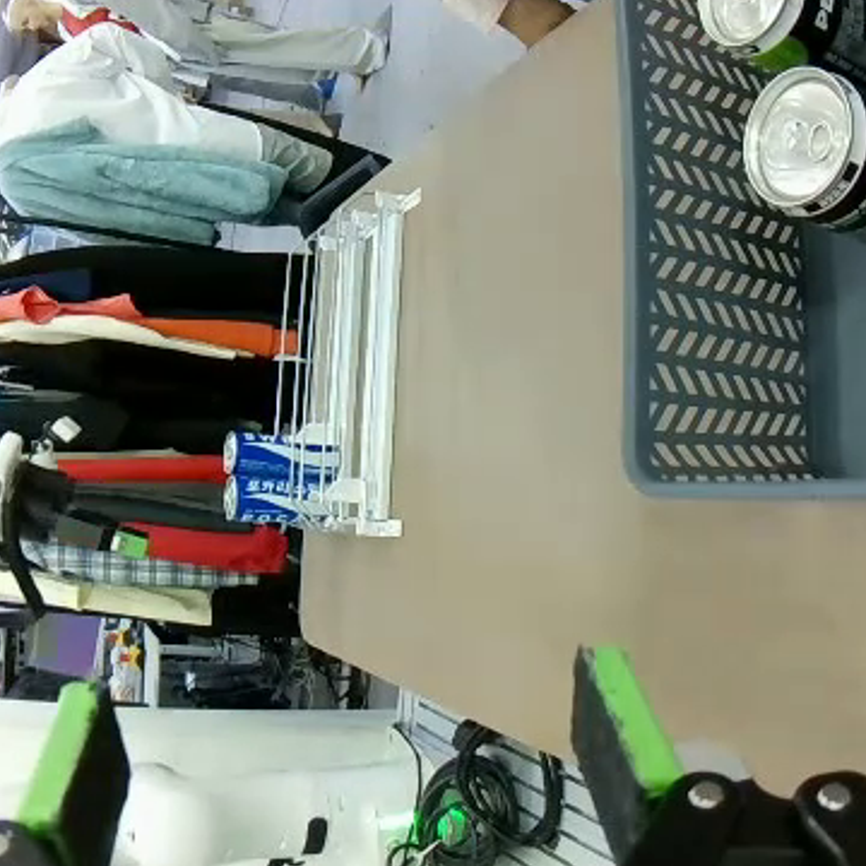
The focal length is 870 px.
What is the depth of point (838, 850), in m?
0.088
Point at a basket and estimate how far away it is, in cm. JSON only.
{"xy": [802, 362], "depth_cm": 43.1}
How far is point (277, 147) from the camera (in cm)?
221.0
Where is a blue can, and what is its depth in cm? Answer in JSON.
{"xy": [251, 453], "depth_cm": 100.3}
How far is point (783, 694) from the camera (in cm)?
41.5
